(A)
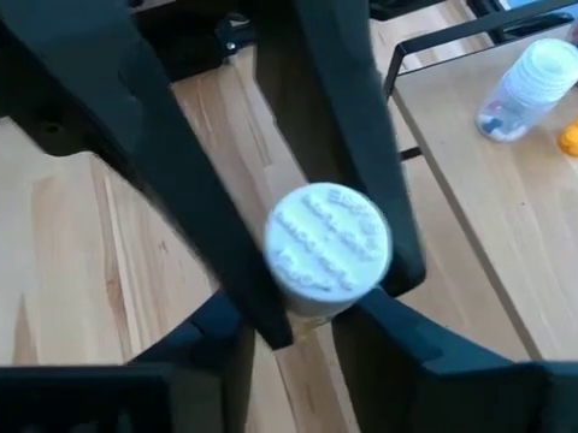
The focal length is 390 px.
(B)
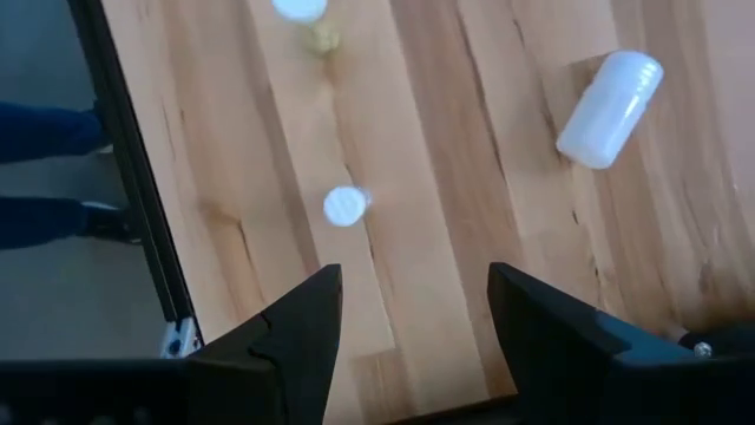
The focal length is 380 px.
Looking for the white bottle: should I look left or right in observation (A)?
right
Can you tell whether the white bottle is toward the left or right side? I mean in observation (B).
right
